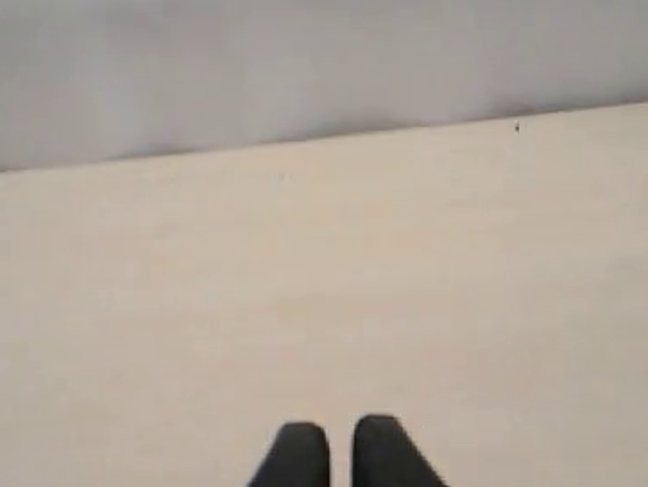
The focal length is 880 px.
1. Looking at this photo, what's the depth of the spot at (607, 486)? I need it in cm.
36.4 centimetres
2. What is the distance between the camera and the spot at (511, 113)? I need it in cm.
72.2 centimetres
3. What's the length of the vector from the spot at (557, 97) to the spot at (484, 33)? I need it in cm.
8.4 centimetres
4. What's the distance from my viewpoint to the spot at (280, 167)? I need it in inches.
26.5 inches
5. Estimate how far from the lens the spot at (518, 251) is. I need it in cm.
53.2 centimetres
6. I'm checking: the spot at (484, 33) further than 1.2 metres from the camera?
no
